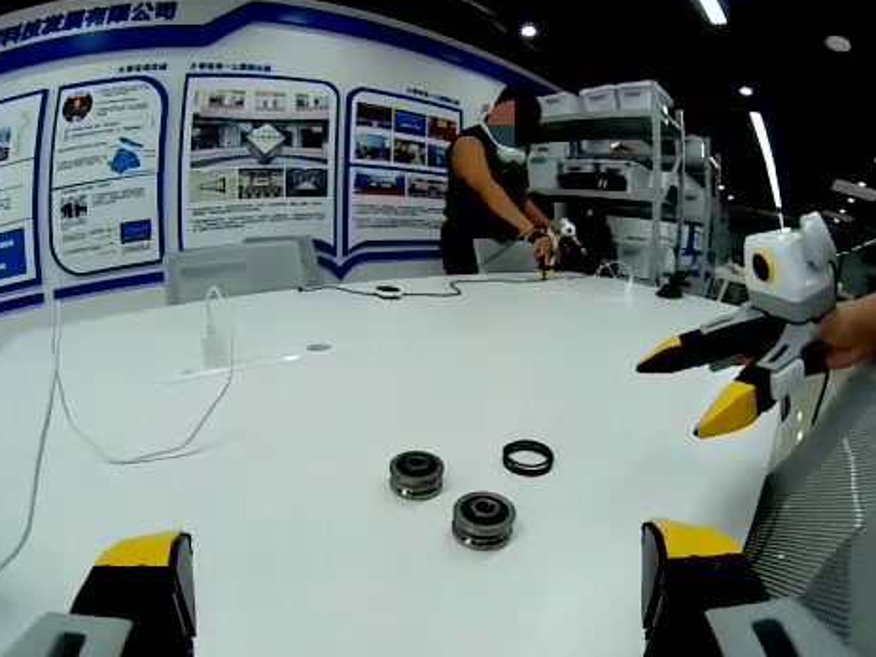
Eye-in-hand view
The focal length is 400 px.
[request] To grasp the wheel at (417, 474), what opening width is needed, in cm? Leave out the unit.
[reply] 3.9
